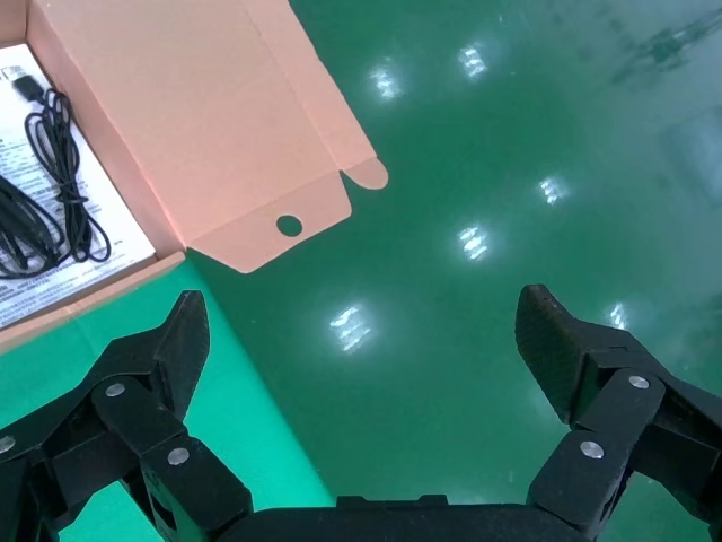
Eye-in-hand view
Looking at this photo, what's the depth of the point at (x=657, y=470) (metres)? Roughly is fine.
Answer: 0.10 metres, roughly.
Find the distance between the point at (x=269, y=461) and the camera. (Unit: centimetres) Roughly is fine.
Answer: That's 42 centimetres.
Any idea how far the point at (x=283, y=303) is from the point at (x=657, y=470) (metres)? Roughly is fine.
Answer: The distance is about 0.41 metres.
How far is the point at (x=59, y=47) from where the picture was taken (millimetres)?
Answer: The depth is 381 millimetres.
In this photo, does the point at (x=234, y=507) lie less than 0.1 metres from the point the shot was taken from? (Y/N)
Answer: Y
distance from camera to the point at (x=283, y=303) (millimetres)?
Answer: That's 488 millimetres.
